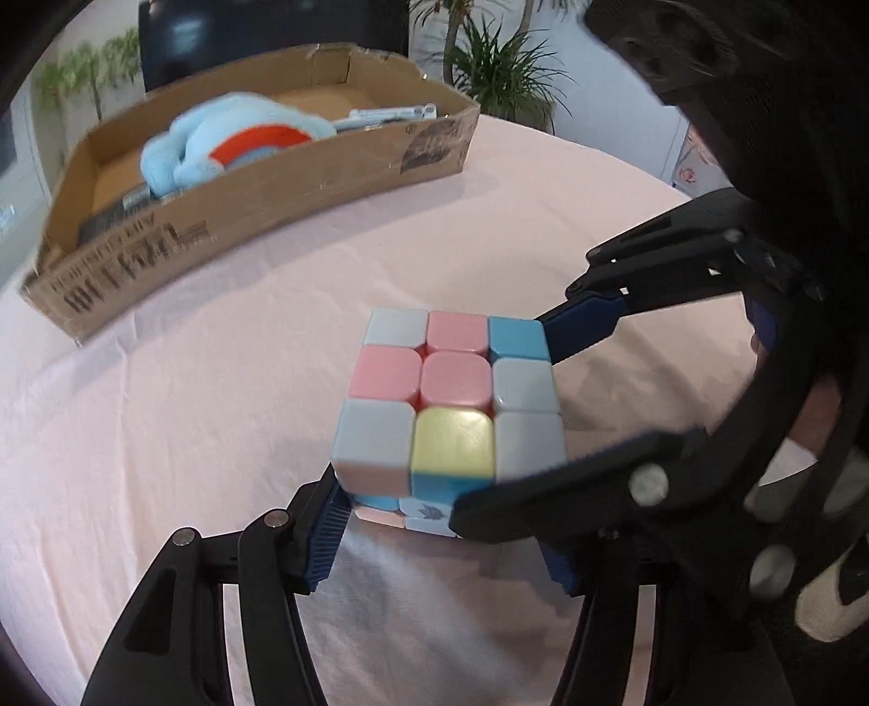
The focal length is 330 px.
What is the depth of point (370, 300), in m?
0.154
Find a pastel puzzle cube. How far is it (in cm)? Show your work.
Location: (448, 413)
Edges: (341, 412), (563, 436)
Apparent span = √((563 - 341)² + (436 - 412)²) = 223 px
Physical span ≈ 5.3 cm
Depth = focal length · physical span / apparent span = 330 · 5.3 / 223 = 7.8 cm
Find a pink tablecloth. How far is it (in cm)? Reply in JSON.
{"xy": [218, 408], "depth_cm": 11.3}
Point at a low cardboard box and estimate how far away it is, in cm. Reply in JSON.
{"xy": [261, 201], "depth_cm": 18.2}
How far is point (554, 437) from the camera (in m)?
0.073
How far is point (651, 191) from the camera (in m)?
0.324
